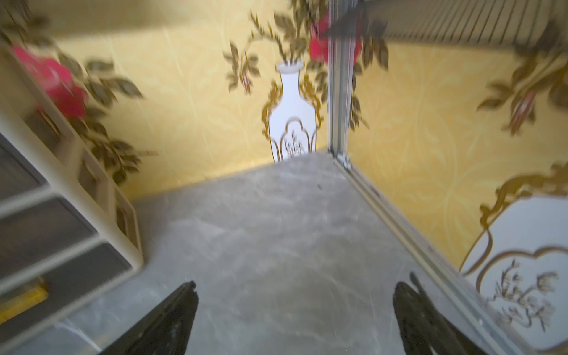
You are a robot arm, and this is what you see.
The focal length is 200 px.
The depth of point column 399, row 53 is 325 mm.
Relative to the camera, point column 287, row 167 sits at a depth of 486 mm.
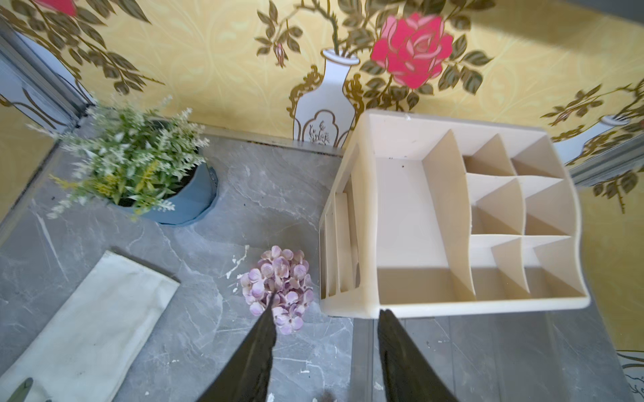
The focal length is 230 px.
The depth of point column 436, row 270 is 199 mm.
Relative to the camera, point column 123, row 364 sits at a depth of 309 mm.
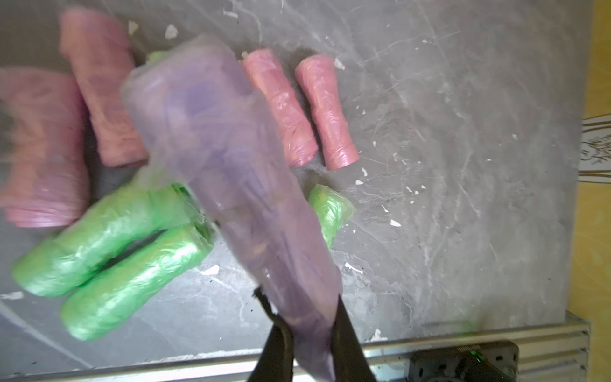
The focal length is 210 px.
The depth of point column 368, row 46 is 262 mm.
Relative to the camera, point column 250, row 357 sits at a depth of 221 mm.
